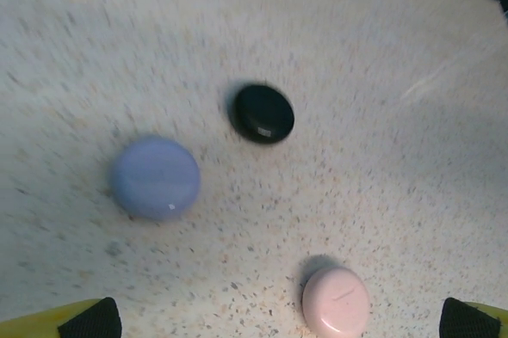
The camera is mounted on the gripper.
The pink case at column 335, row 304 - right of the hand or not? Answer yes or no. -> yes
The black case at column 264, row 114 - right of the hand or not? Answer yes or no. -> no
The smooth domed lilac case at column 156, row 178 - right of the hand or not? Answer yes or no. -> no
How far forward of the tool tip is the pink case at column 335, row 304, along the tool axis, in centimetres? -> 9.3
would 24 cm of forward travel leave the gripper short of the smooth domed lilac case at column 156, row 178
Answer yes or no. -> no
